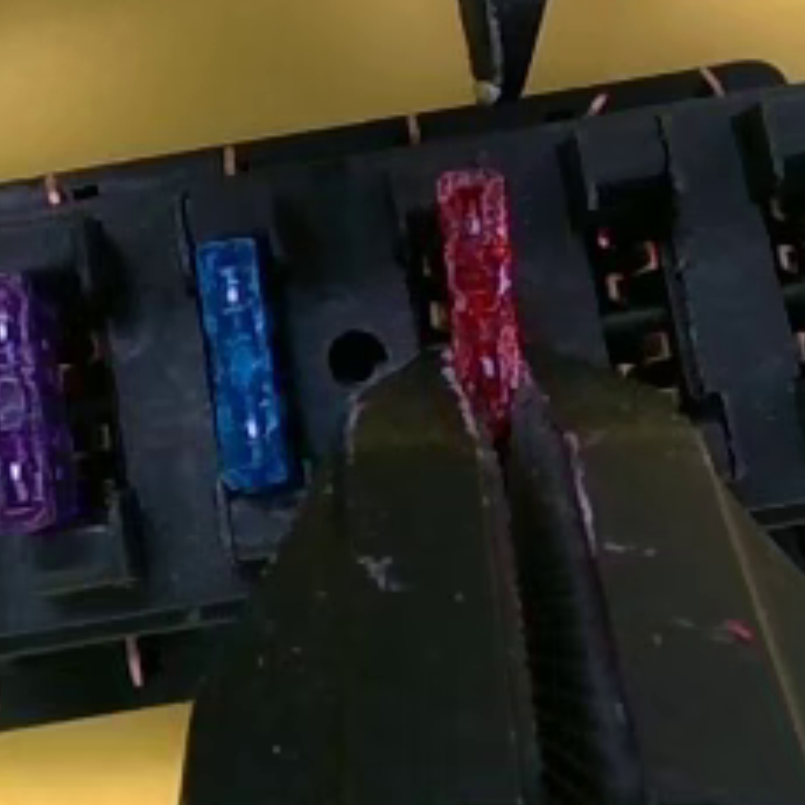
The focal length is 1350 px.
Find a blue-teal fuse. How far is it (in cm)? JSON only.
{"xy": [229, 267], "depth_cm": 11.7}
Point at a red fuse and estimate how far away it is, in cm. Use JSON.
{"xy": [470, 197], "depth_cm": 10.9}
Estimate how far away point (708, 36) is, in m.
0.14
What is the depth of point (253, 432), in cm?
11.4
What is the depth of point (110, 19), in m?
0.14
